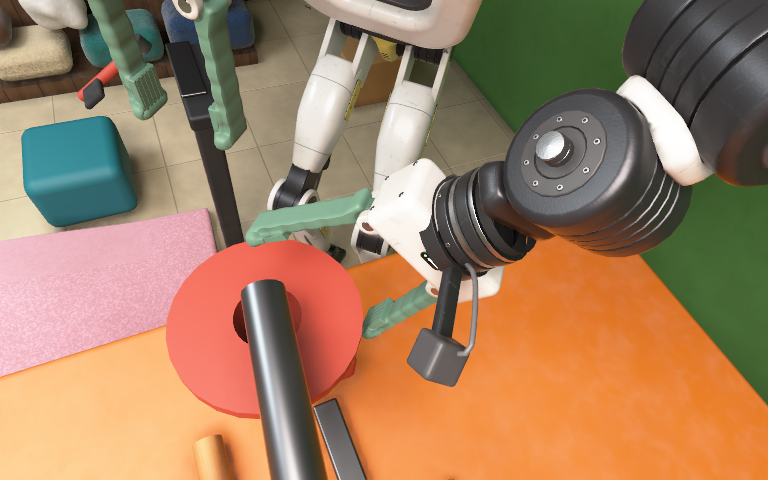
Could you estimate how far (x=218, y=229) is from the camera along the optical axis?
166.2cm

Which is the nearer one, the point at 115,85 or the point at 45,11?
the point at 45,11

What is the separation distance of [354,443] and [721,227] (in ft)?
4.290

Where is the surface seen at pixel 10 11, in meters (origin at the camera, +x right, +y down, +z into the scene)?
(-1.475, -0.903, 1.884)

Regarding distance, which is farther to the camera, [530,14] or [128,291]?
[530,14]

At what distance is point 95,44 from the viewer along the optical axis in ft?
6.161

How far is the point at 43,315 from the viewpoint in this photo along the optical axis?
133.6 cm

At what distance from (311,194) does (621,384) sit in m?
0.726

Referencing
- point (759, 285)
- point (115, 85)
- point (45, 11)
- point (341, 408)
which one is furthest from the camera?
point (115, 85)

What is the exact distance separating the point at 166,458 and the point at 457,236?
52.0 cm

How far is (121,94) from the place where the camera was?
1997 mm

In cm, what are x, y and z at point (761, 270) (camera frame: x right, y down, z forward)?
(104.3, 8.4, 131.8)

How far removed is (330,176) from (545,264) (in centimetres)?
117.7

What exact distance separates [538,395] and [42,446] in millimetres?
655

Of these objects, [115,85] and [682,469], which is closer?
[682,469]

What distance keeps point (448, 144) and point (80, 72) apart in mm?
1550

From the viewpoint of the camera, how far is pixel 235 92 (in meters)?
0.367

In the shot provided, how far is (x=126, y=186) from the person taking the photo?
1.561 metres

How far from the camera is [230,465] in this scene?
23.54 inches

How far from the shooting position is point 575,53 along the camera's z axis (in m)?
1.700

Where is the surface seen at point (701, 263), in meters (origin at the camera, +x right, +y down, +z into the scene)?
(0.983, 0.073, 1.477)

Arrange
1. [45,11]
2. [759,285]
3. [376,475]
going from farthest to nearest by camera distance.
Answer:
[45,11] > [759,285] > [376,475]

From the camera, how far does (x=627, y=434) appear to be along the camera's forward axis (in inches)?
26.67
